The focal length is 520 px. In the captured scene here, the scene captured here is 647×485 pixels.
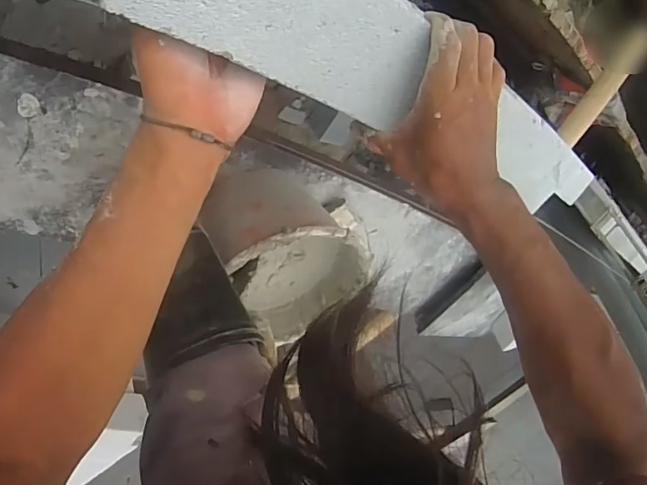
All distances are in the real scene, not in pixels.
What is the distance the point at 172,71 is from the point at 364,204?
0.740m

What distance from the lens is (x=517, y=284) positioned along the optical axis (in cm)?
37.7

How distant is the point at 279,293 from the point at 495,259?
55.6cm

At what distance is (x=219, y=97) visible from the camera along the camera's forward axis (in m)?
0.331

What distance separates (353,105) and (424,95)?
0.058 m

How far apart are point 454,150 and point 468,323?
1.217 metres

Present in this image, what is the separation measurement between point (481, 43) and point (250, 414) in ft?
1.295

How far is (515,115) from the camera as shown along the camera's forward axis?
0.500 metres

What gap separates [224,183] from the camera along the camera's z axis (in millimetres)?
818

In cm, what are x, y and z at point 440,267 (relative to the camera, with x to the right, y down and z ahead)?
(31.5, 6.6, 134.4)

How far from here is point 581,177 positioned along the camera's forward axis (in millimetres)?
1162

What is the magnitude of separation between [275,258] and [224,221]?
0.344 feet

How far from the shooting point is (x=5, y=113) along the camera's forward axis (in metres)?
0.571

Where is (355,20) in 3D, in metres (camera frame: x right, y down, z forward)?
(0.030, -0.150, 0.335)

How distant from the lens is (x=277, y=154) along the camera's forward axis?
849 millimetres

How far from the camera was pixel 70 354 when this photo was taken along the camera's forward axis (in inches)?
10.59

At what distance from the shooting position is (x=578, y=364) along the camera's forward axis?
1.143ft

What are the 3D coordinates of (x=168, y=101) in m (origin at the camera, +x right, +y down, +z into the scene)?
(-0.097, -0.091, 0.310)
